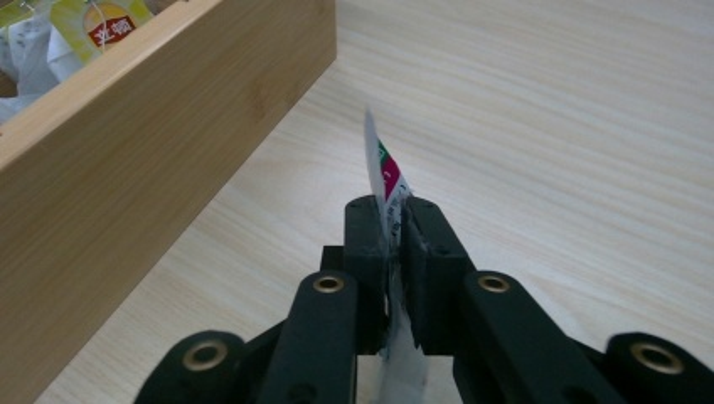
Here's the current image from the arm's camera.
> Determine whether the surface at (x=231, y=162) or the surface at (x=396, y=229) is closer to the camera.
The surface at (x=396, y=229).
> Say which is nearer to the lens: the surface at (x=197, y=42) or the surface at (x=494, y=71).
The surface at (x=197, y=42).
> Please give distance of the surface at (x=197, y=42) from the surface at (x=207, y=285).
About 0.092 m.
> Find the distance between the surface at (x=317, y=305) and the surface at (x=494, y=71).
About 0.204 m.
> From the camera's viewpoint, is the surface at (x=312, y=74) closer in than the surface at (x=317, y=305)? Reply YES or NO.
NO.
